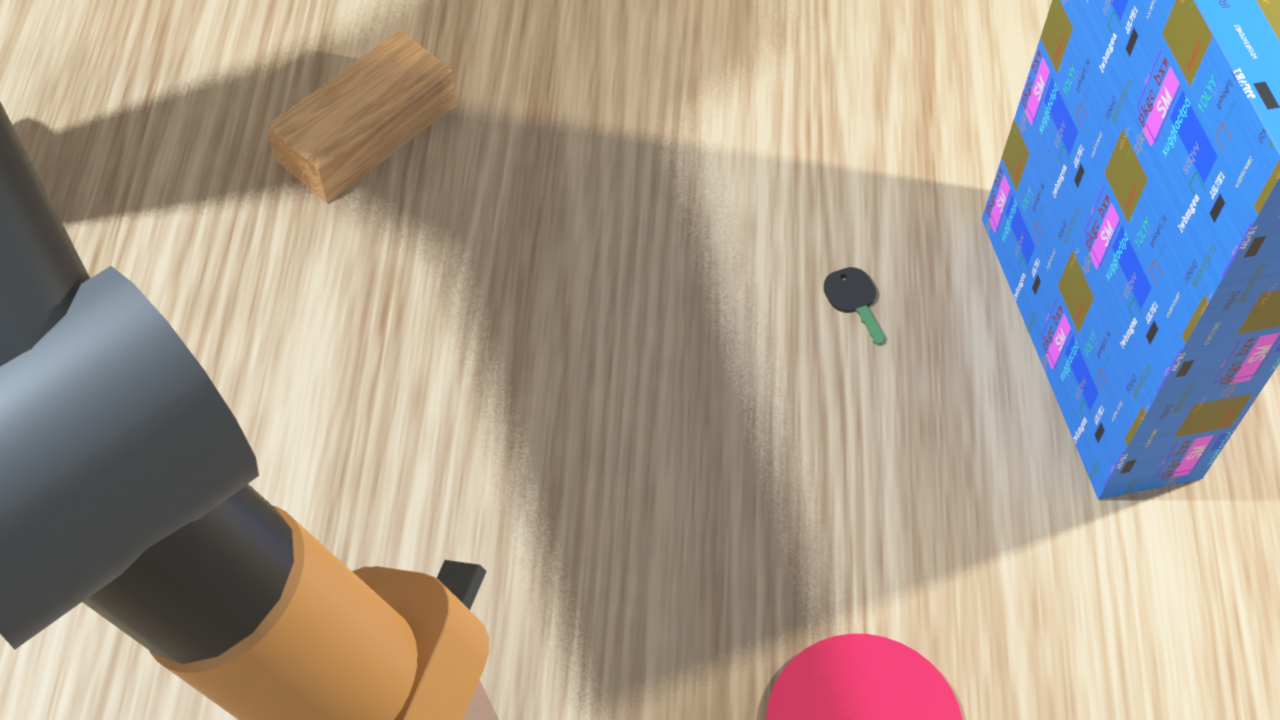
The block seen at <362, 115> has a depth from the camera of 94.8cm.
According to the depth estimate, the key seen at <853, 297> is 92.1cm from the camera.
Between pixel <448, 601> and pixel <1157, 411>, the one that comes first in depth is pixel <448, 601>.
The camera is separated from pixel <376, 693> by 49.7cm.
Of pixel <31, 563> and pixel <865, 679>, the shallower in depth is pixel <31, 563>.
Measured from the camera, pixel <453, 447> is 86.9cm away.
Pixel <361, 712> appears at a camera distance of 49.5cm.
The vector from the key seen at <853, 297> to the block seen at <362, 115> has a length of 30.8cm.
